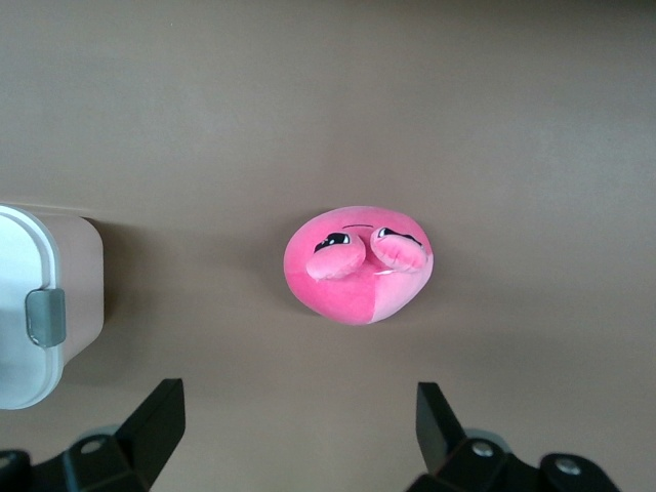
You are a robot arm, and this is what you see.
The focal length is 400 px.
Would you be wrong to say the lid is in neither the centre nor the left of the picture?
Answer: yes
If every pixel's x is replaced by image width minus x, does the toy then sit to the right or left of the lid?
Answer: left
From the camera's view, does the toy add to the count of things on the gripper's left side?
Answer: no
